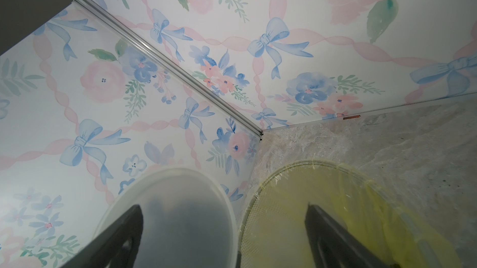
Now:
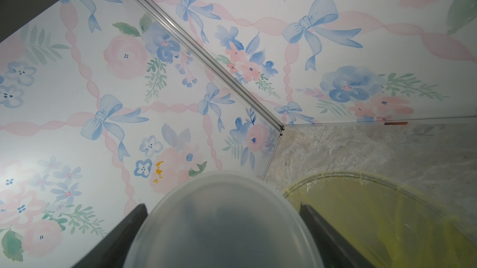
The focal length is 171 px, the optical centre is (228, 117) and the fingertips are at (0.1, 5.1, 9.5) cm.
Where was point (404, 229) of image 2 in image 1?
[347, 199]
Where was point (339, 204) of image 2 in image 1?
[302, 190]
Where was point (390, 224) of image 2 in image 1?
[339, 198]
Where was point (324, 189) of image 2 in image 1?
[289, 179]
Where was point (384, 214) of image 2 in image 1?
[334, 190]
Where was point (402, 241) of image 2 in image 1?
[348, 211]
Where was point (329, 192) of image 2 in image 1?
[293, 181]
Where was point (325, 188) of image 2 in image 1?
[290, 178]
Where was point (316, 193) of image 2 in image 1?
[283, 183]
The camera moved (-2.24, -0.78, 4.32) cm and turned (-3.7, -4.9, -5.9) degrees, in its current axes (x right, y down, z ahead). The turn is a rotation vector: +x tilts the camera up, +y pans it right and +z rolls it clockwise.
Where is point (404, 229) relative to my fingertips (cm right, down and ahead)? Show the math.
Same point in image 1: (347, 199)
Lens distortion: small
Corrected for the turn = (347, 199) rotated by (3.7, 4.9, 5.9) degrees = (357, 203)
Shift in x = 357 - 404 = -47 px
Pixels from centre = 357 - 228 = 129 px
Depth = (focal length * move right - pixels from centre * move ahead) / shift = (171 * (-2.24) - 129 * 4.32) / (-47) = (-383.04 - 557.28) / (-47) = -940.32 / (-47) = 20.0 cm
Right of the camera ≈ 20.8 cm
Down from the camera ≈ 12.2 cm
From the fingertips = (right, down, depth) - fingertips = (20.8, 12.2, 20.0) - (0.1, 5.1, 9.5) = (20.7, 7.1, 10.5) cm
Would closing now pinch that exact spot? no
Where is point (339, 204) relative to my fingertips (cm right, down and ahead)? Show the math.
Same point in image 1: (302, 190)
Lens distortion: small
Corrected for the turn = (302, 190) rotated by (3.7, 4.9, 5.9) degrees = (310, 188)
Shift in x = 310 - 339 = -29 px
Pixels from centre = 310 - 228 = 82 px
Depth = (focal length * move right - pixels from centre * move ahead) / shift = (171 * (-2.24) - 82 * 4.32) / (-29) = (-383.04 - 354.24) / (-29) = -737.28 / (-29) = 25.4 cm
Right of the camera ≈ 16.6 cm
Down from the camera ≈ 12.2 cm
From the fingertips = (right, down, depth) - fingertips = (16.6, 12.2, 25.4) - (0.1, 5.1, 9.5) = (16.5, 7.1, 15.9) cm
Would closing now pinch that exact spot? no
